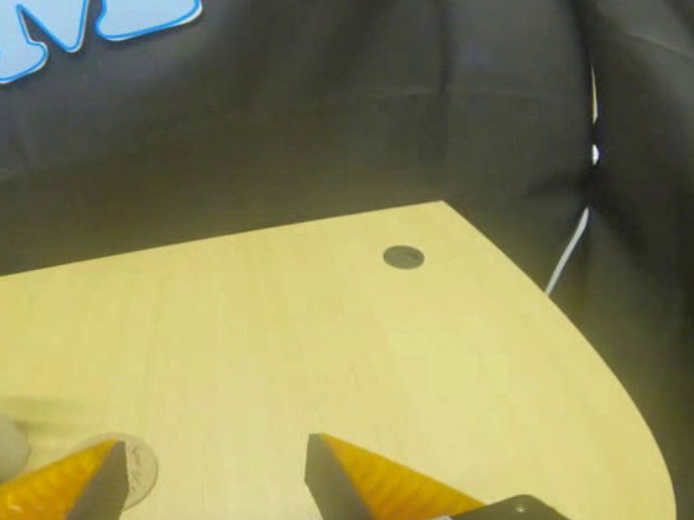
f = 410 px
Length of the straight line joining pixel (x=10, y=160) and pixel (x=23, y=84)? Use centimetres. ~15.2 cm
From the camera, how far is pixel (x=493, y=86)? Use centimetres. 52.0 cm, roughly.
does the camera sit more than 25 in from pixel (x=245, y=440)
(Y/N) N
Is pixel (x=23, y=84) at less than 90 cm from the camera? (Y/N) Y
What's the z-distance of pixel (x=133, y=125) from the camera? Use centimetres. About 48.3 cm.
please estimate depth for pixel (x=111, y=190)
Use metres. Roughly 0.529 m.
